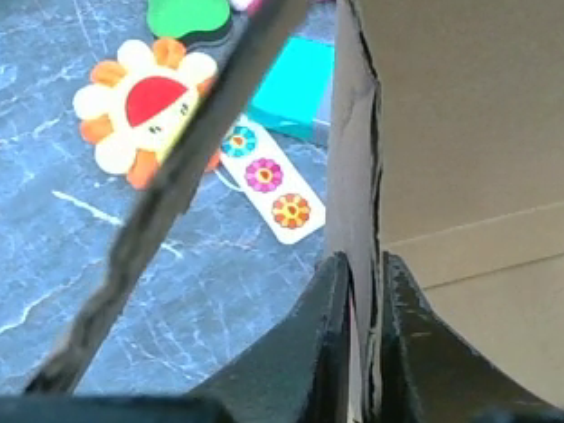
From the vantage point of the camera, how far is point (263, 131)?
33.6 cm

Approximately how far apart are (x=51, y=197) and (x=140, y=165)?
45 mm

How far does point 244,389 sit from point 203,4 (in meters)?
0.288

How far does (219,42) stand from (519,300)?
0.619 ft

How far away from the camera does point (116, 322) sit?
31.2 centimetres

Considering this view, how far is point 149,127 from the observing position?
1.054 feet

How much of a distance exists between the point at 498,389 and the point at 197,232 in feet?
0.822

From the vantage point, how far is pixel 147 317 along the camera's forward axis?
312 mm

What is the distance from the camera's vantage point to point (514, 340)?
291 millimetres

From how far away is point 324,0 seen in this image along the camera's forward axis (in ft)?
1.173

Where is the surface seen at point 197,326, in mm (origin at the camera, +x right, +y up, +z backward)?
(-35, -48, -309)

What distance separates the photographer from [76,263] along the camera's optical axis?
0.323m

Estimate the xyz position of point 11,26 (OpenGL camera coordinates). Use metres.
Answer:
(-0.134, 0.093, -0.368)

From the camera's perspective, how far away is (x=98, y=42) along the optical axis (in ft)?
1.187

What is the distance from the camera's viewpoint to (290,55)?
0.328 metres

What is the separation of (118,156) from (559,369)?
0.211 m

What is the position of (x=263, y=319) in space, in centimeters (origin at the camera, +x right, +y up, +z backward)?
(-0.7, -4.6, -30.8)
